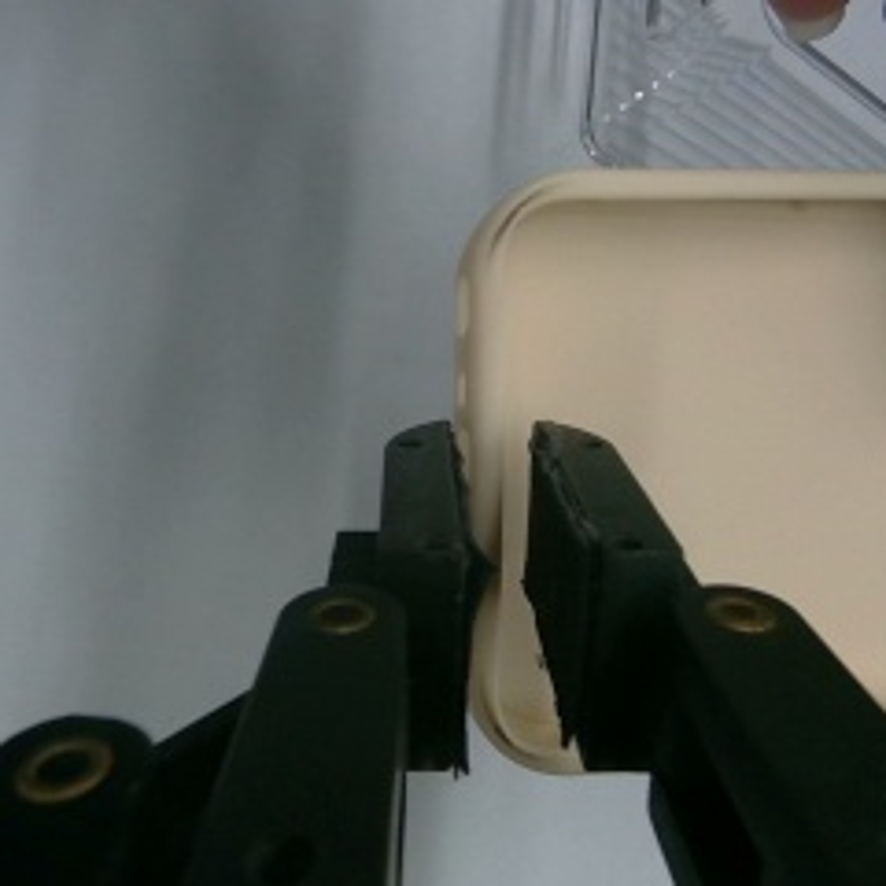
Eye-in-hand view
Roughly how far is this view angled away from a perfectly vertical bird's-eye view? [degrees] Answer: 34
